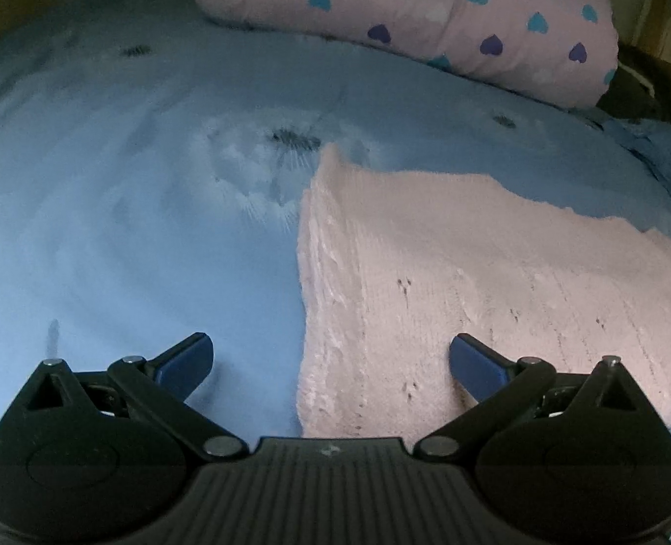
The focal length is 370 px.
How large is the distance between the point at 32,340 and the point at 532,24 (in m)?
0.777

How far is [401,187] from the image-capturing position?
28.1cm

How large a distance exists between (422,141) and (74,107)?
40.0 centimetres

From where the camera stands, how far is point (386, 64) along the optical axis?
533 millimetres

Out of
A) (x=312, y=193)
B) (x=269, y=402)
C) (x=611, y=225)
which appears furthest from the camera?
(x=611, y=225)

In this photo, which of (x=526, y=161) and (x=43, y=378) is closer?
(x=43, y=378)

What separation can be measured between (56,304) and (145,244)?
0.235 ft

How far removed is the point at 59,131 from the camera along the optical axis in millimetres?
278

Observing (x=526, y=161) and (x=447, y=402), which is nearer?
(x=447, y=402)

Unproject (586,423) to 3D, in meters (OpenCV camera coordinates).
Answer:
(0.051, 0.032, 0.058)

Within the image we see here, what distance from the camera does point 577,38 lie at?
0.468 meters

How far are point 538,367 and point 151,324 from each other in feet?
0.591

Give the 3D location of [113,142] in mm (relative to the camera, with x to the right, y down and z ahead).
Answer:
(-204, -117, 276)

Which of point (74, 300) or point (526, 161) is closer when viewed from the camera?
point (74, 300)

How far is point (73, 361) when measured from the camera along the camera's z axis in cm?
15.4

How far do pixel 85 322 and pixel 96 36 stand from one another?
2.238 ft

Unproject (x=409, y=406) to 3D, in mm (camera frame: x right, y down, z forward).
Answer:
(31, 56, 143)

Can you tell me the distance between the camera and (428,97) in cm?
47.2

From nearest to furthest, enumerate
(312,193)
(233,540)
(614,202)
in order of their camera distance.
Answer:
1. (233,540)
2. (312,193)
3. (614,202)

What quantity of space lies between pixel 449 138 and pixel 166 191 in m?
0.307

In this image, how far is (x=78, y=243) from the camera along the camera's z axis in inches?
7.97

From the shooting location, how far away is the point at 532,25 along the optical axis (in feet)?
1.552

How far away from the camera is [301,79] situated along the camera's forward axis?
0.432 meters
